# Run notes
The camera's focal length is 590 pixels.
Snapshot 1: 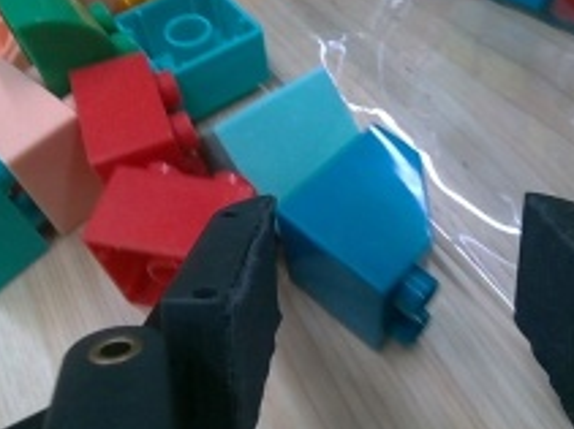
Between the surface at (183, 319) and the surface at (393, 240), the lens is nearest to the surface at (183, 319).
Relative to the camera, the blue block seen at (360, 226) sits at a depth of 11.0 cm.
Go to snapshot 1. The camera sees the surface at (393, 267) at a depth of 11.7 cm.
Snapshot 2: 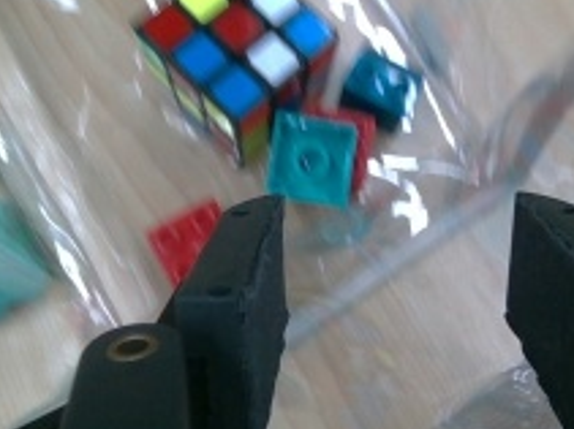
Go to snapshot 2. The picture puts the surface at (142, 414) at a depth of 5.9 cm.
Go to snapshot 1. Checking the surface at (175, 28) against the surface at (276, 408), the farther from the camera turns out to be the surface at (175, 28).
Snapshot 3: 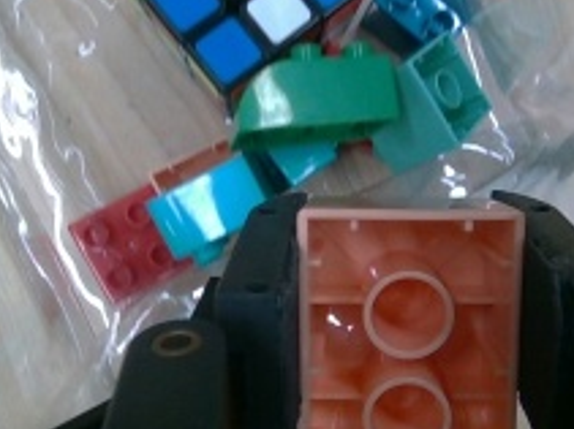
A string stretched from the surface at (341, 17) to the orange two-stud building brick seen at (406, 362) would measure 12.9 cm.
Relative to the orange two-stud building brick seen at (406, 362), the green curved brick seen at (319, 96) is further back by 8.4 cm.
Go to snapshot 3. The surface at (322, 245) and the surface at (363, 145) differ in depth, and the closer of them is the surface at (322, 245).
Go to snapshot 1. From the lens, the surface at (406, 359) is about 13.5 cm away.
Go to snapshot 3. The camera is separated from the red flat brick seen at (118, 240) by 20.9 cm.
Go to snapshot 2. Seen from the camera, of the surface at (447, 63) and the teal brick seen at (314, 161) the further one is the surface at (447, 63).
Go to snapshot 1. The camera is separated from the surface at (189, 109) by 17.5 cm.
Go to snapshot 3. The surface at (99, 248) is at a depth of 20.8 cm.
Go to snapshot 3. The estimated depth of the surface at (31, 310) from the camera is 22.7 cm.
